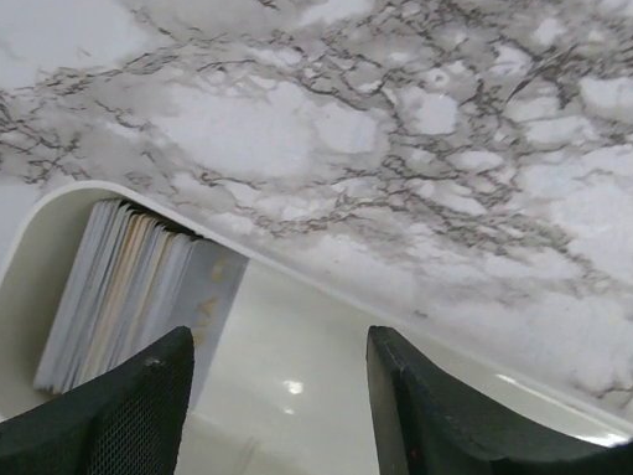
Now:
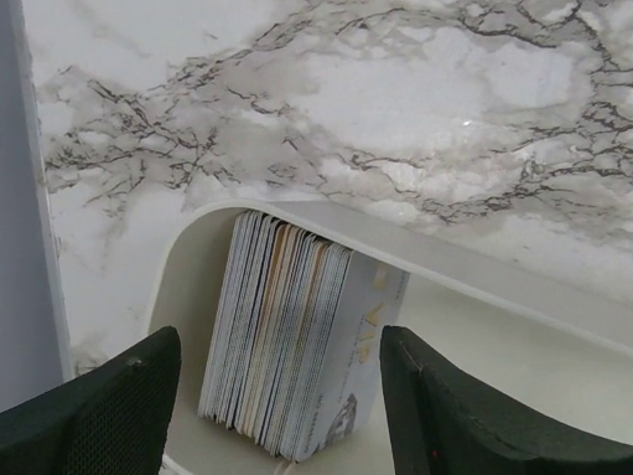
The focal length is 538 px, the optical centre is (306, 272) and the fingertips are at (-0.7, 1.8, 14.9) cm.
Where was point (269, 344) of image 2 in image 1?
[110, 326]
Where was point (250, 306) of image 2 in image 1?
[96, 292]
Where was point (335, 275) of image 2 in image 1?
[177, 266]
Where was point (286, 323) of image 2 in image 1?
[128, 308]
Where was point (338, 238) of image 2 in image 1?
[190, 225]
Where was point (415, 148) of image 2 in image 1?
[255, 173]
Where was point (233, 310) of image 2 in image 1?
[78, 296]
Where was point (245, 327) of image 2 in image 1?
[89, 311]
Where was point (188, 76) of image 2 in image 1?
[58, 83]
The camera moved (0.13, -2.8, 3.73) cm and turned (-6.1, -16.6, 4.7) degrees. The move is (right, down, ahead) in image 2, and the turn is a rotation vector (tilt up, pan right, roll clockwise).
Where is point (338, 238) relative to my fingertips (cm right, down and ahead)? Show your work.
Match in image 1: (190, 225)
Lens distortion: small
Corrected for the turn = (190, 225) rotated by (6.1, 16.6, -4.7) degrees = (341, 171)
Disparity in y = 171 - 238 = -67 px
Pixels from centre = 171 - 272 = -101 px
Depth = (focal length * move down - pixels from centre * move ahead) / disparity = (538 * (-2.8) - (-101) * 3.73) / (-67) = (-1506.4 - (-376.73)) / (-67) = -1129.67 / (-67) = 16.9 cm
Right of the camera = (x - centre x) * depth / focal length = (338 - 306) * 16.9 / 538 = 1.0 cm
Down from the camera = (y - centre y) * depth / focal length = (238 - 272) * 16.9 / 538 = -1.1 cm
From the fingertips = (right, down, depth) - fingertips = (1.0, -1.1, 16.9) - (-0.7, 1.8, 14.9) = (1.7, -2.9, 2.0) cm
Is that point where the fingertips would close? no
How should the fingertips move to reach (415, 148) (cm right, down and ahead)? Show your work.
Match in image 1: (255, 173)
Lens distortion: small
Corrected for the turn = (255, 173) rotated by (6.1, 16.6, -4.7) degrees = (402, 109)
Disparity in y = 109 - 148 = -39 px
Pixels from centre = 109 - 272 = -163 px
Depth = (focal length * move down - pixels from centre * move ahead) / disparity = (538 * (-2.8) - (-163) * 3.73) / (-39) = (-1506.4 - (-607.99)) / (-39) = -898.41 / (-39) = 23.0 cm
Right of the camera = (x - centre x) * depth / focal length = (415 - 306) * 23.0 / 538 = 4.7 cm
Down from the camera = (y - centre y) * depth / focal length = (148 - 272) * 23.0 / 538 = -5.3 cm
From the fingertips = (right, down, depth) - fingertips = (4.7, -5.3, 23.0) - (-0.7, 1.8, 14.9) = (5.4, -7.1, 8.1) cm
Is that point where the fingertips would close? no
